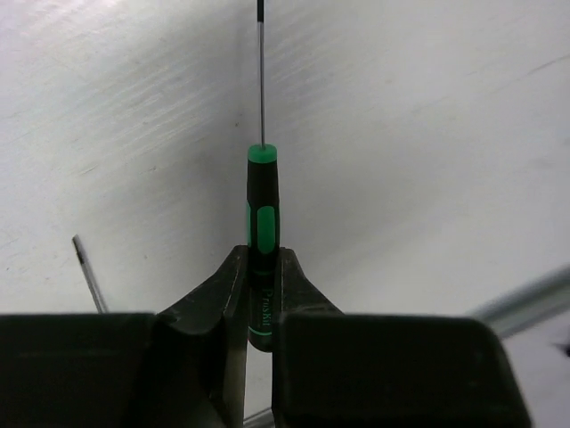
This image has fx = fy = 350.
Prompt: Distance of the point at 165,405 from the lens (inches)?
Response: About 1.6 inches.

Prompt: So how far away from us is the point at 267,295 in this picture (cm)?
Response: The depth is 13.7 centimeters.

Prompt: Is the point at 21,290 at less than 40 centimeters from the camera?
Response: Yes

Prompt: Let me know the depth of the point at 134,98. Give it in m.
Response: It's about 0.128 meters away.

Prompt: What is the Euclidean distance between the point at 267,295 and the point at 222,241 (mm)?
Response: Roughly 45 millimeters in a straight line.

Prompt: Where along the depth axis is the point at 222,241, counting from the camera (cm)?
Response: Maybe 17.0 centimeters.

